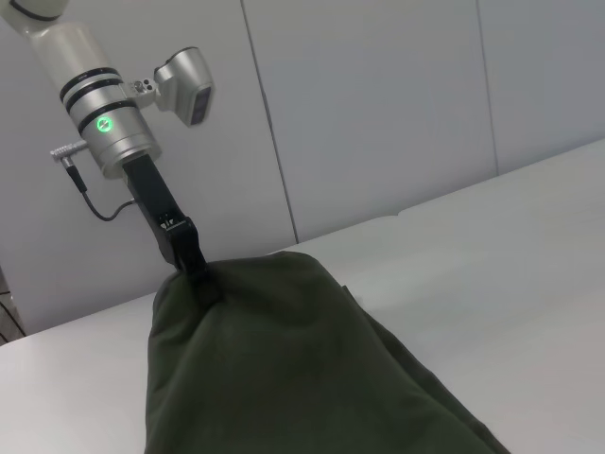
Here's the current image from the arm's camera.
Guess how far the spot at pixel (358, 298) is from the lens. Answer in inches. ~24in
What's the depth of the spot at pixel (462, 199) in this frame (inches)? ~36in
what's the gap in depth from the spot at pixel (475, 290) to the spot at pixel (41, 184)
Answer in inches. ~7in
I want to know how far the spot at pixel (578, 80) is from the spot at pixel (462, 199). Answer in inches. ~14in
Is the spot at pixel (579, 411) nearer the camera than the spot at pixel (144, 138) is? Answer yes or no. yes
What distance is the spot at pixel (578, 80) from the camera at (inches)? ~41in
